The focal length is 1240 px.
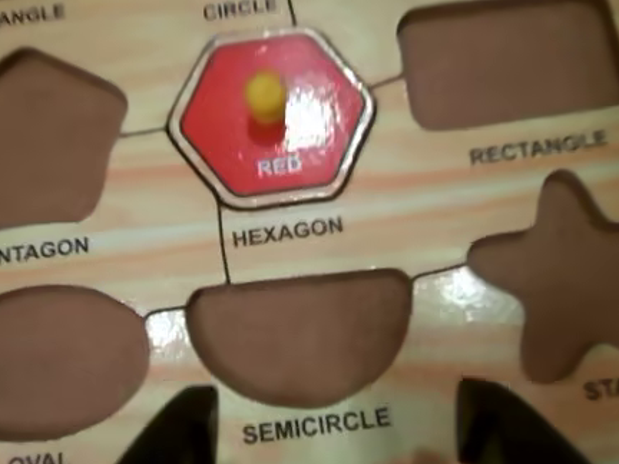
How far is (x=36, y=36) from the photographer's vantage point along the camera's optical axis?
1.471 feet

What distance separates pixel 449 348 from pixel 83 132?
0.485 feet

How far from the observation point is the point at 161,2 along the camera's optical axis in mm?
452

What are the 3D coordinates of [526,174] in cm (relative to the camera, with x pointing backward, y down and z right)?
(-42.6, -2.0, 7.4)

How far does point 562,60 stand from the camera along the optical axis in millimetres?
445

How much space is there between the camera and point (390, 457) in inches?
15.18

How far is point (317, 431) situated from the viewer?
0.39 m

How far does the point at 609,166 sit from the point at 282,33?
0.406 feet

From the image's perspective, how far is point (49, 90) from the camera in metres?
0.44

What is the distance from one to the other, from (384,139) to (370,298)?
59 millimetres

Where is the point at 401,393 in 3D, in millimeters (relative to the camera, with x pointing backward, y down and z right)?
(-394, 52, 29)

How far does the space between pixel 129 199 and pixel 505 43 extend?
0.478 feet

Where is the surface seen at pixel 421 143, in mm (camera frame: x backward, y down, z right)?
(-430, -31, 39)

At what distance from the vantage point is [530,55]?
0.45 meters

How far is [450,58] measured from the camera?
44.4 centimetres

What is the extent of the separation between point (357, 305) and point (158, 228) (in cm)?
7.2

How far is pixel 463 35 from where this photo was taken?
0.45 meters

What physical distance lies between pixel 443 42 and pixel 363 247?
0.09 m
